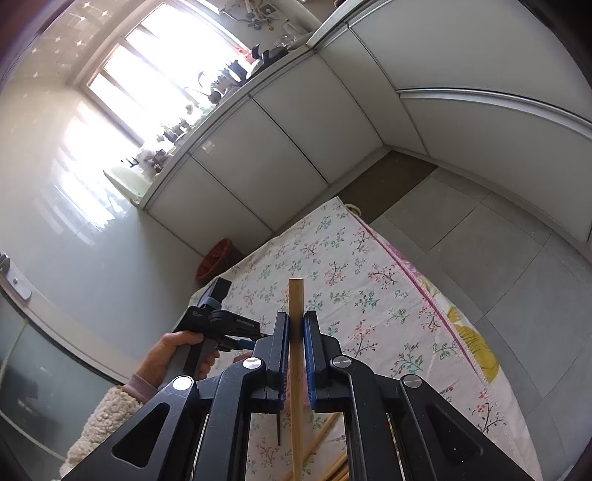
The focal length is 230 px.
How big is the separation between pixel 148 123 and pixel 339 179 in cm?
149.8

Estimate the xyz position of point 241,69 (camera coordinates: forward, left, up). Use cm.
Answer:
(110.0, 37.4, 128.1)

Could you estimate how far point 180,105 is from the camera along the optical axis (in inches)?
47.99

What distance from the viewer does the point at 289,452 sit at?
0.254 meters

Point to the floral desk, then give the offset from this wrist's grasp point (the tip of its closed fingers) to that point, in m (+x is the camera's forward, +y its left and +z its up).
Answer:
[370, 296], offset (0.222, -0.116, -0.022)

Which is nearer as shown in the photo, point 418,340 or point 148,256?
point 418,340

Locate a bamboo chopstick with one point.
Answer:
(296, 370)

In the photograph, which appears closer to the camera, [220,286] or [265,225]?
[220,286]

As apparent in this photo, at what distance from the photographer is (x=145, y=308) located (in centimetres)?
69.3

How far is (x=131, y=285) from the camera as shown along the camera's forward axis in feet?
2.284

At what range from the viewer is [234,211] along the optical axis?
1.137 metres

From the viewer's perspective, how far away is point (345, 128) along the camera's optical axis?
3.292 feet

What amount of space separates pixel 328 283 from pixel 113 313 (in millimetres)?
685

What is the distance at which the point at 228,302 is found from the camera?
633mm

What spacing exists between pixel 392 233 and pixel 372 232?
42.9 cm

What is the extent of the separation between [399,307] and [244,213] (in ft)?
3.289

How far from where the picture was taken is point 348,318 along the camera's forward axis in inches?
13.95

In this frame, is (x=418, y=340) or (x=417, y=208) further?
(x=417, y=208)

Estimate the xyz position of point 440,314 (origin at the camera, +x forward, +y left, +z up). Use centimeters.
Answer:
(24.8, -18.5, -7.0)
